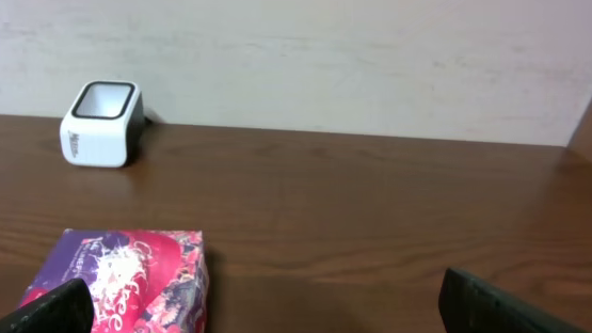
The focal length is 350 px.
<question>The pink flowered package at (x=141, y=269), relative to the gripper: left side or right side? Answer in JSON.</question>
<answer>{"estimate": "left"}</answer>
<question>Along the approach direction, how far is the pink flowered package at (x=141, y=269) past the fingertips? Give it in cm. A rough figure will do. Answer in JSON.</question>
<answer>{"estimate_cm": 12}</answer>
